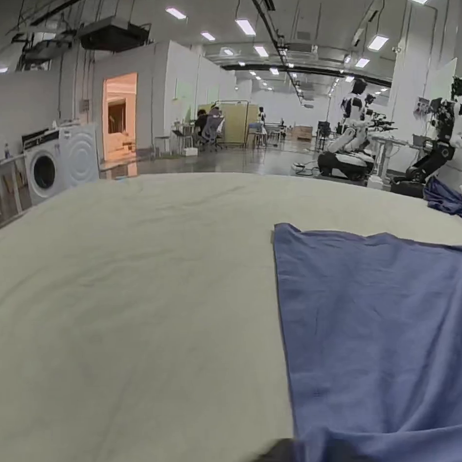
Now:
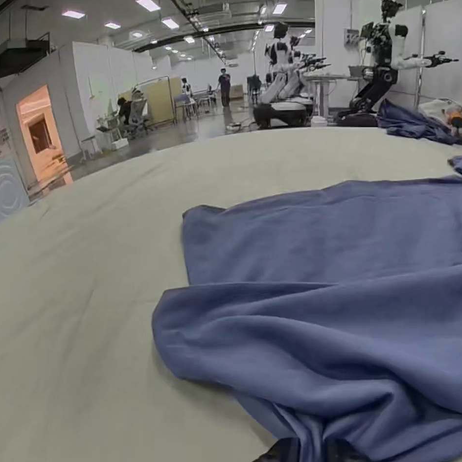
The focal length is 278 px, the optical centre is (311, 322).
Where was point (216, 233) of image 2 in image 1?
[294, 243]
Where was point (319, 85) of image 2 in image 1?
[383, 146]
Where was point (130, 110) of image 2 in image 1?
[206, 123]
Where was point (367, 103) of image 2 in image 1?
[422, 173]
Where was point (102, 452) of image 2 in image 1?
[212, 324]
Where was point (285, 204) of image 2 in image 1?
[340, 239]
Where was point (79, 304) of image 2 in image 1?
[194, 256]
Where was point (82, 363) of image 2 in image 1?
[200, 285]
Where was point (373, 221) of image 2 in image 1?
[393, 261]
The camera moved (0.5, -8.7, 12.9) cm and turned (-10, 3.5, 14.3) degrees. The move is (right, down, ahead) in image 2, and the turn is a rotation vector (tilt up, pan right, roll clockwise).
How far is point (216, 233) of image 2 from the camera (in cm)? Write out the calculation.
Same point in image 1: (294, 243)
Lens distortion: too large to triangulate
Estimated depth ≈ 24.8 cm
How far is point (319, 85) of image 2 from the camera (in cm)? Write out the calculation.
Same point in image 1: (383, 146)
Lens distortion: too large to triangulate
Estimated depth ≈ 312.6 cm
